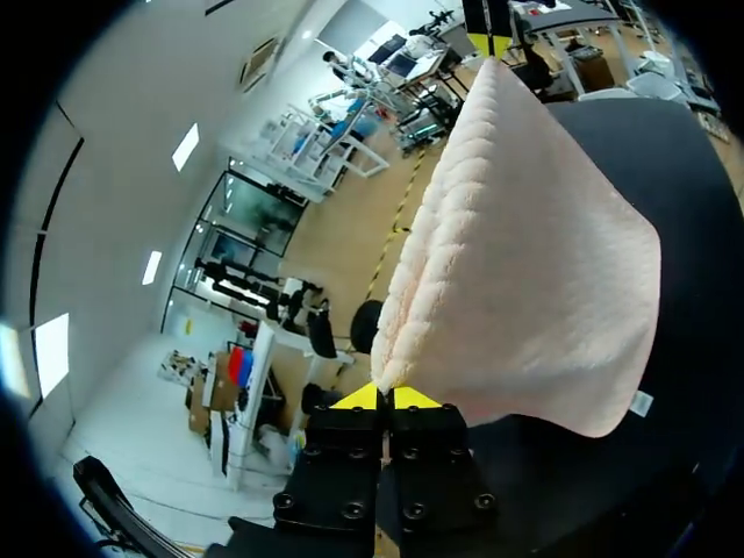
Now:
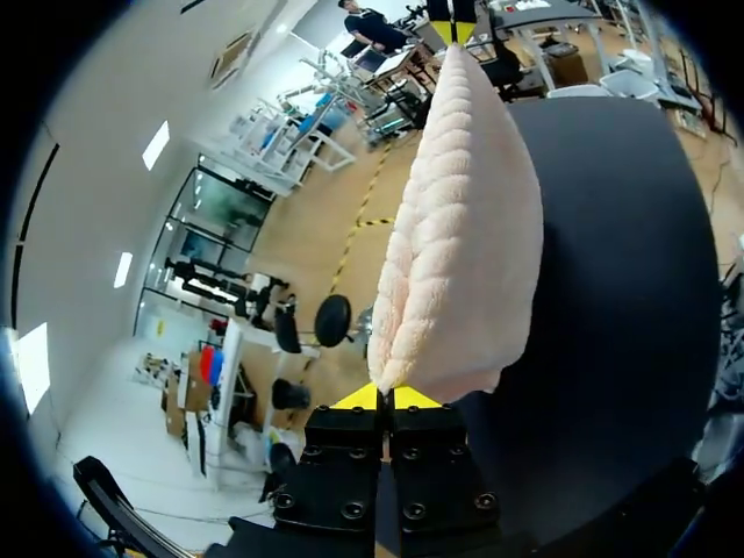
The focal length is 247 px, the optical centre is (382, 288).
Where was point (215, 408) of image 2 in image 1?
[242, 409]
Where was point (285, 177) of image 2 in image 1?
[317, 182]
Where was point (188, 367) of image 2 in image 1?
[216, 367]
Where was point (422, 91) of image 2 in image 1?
[453, 97]
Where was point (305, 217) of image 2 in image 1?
[339, 223]
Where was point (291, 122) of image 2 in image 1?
[322, 128]
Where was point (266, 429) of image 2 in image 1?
[293, 433]
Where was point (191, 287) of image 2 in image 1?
[221, 288]
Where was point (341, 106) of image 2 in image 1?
[372, 112]
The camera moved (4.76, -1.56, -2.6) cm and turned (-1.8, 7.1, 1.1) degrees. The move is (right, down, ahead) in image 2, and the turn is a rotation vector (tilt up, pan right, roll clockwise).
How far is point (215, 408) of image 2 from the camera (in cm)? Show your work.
Same point in image 1: (242, 409)
Lens distortion: too large to triangulate
Depth by eye ≈ 126.3 cm
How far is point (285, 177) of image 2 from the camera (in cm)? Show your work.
Same point in image 1: (317, 182)
Lens distortion: too large to triangulate
Depth by eye ≈ 336.0 cm
